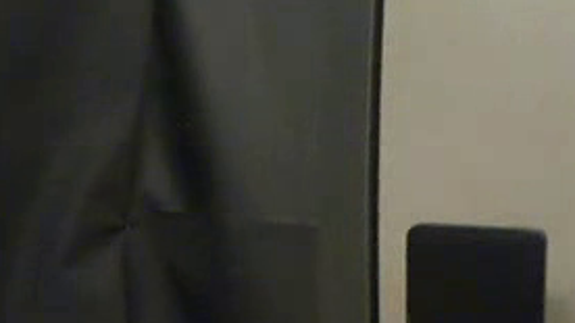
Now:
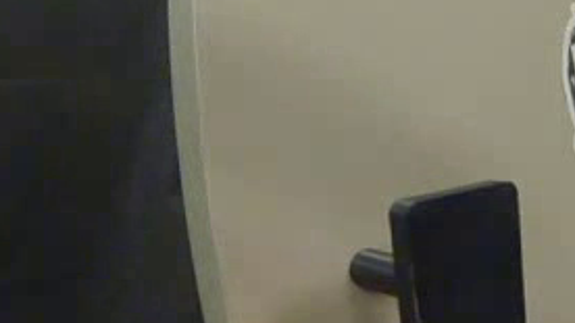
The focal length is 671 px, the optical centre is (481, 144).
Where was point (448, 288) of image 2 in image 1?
moved
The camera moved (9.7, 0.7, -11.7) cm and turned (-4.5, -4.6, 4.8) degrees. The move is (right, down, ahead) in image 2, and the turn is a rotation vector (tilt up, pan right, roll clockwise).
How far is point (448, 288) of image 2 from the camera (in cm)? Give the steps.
Same point in image 1: it moved, so can't triangulate
Depth ≈ 12.3 cm
